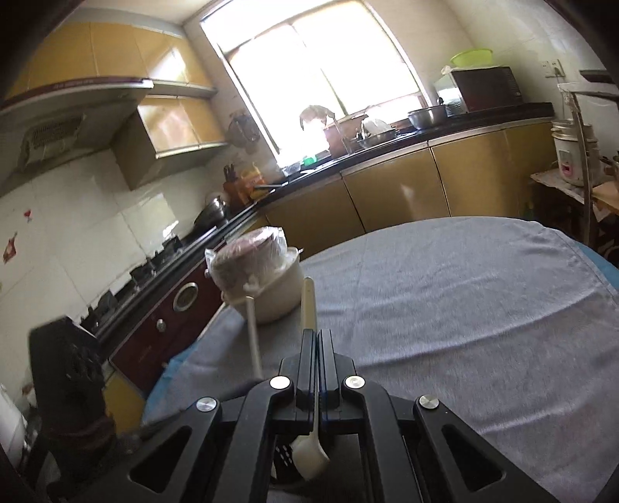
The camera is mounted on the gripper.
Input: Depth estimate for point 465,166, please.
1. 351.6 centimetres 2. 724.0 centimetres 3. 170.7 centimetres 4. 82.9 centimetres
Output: 4
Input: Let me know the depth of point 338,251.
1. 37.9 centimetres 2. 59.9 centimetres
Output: 2
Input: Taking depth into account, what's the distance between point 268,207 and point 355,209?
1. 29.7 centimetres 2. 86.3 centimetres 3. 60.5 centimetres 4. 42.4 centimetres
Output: 4
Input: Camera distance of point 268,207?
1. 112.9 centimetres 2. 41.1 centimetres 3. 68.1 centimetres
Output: 1
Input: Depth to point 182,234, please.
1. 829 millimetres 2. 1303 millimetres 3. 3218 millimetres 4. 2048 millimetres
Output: 2
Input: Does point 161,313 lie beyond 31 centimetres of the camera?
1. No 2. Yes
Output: 2
